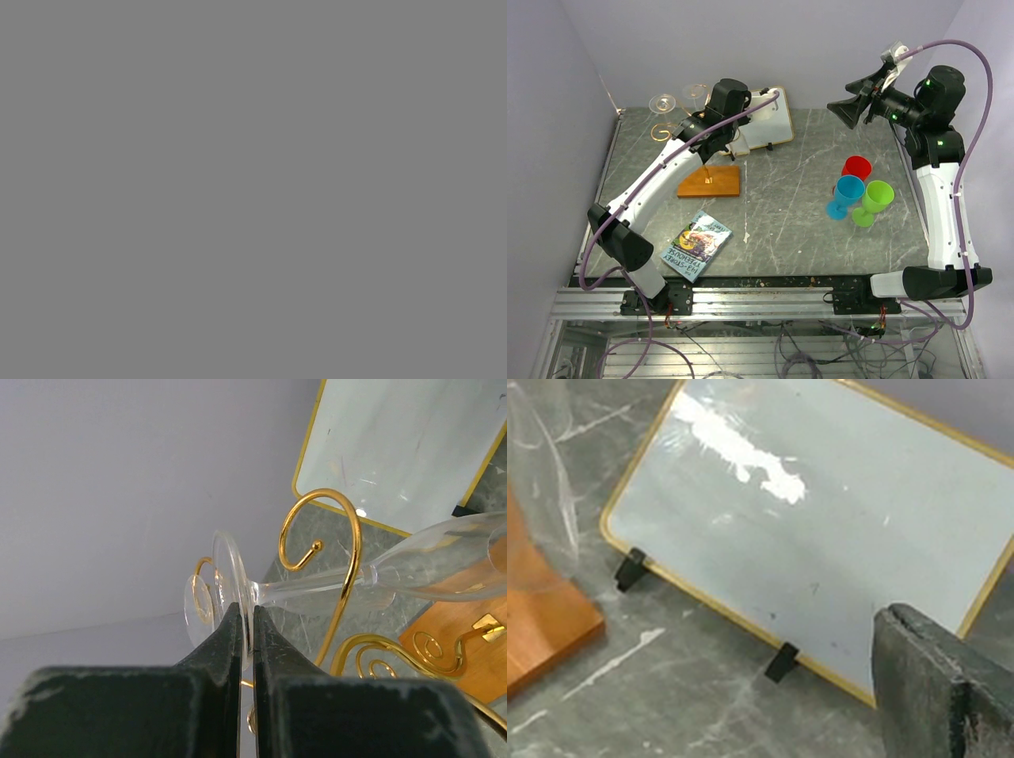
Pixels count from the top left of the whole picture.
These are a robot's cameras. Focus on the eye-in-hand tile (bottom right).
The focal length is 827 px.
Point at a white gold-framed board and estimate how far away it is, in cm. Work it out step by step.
Pixel: (822, 513)
Opposite edges: (649, 430), (977, 616)
Span in pixels = √((977 − 649)² + (616 − 430)²) = 377 px
Physical span ≈ 29.9 cm
Depth = focal length × physical span ÷ span in pixels = 827 × 29.9 ÷ 377 = 65.6 cm
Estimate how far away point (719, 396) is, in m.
0.679
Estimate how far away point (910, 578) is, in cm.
61.9
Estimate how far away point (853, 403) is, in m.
0.648
